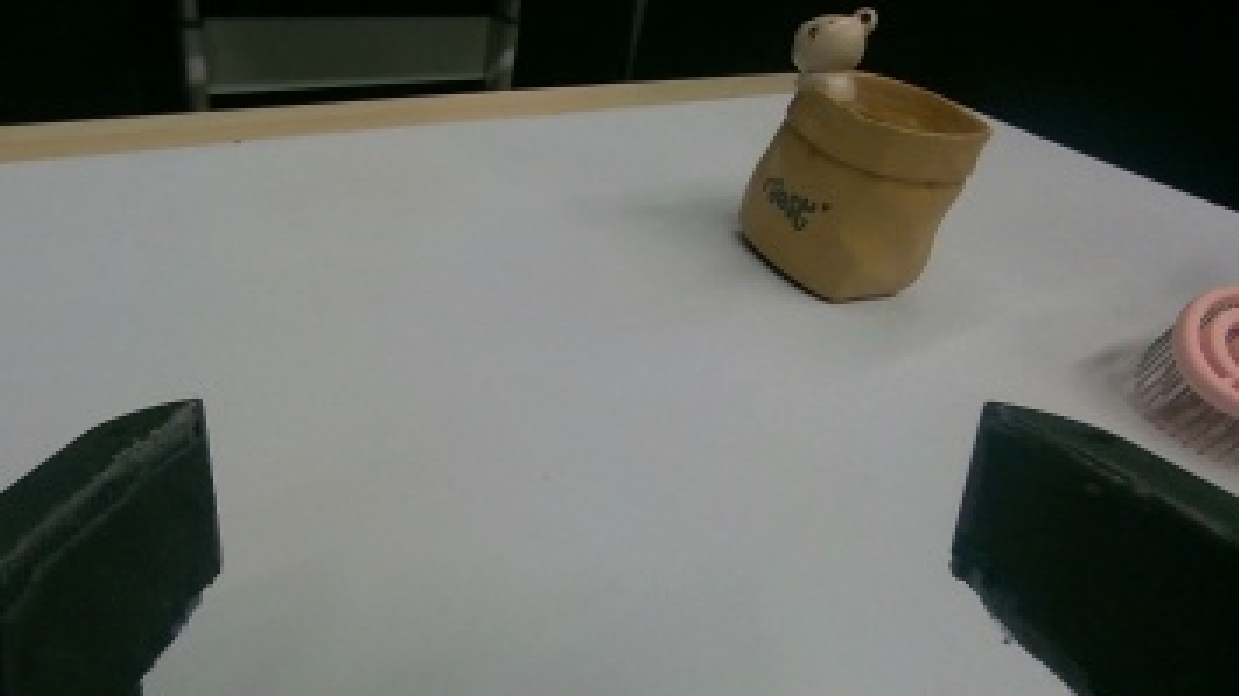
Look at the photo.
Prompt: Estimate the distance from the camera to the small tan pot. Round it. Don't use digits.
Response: twenty-nine centimetres

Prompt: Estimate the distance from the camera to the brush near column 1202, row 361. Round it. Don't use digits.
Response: twenty-eight centimetres

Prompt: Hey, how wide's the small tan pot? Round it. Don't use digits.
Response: eight centimetres

